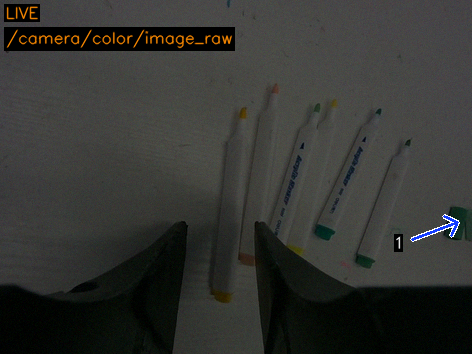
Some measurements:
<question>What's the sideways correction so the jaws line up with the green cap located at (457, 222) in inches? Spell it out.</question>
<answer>Right eight inches.</answer>
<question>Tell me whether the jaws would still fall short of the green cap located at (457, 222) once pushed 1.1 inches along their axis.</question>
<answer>Yes.</answer>
